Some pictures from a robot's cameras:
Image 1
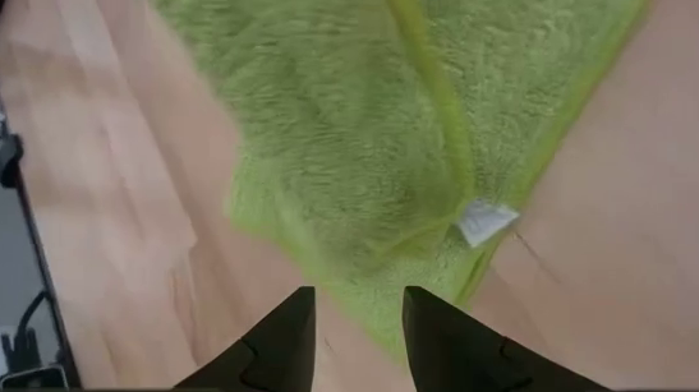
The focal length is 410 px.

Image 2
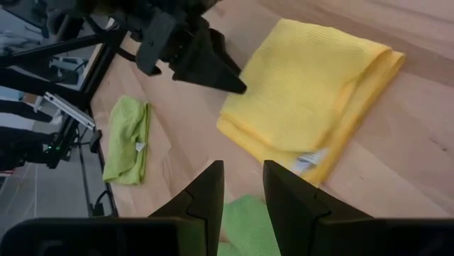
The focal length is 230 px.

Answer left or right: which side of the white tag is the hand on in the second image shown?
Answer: right
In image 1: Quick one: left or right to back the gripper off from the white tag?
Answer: left
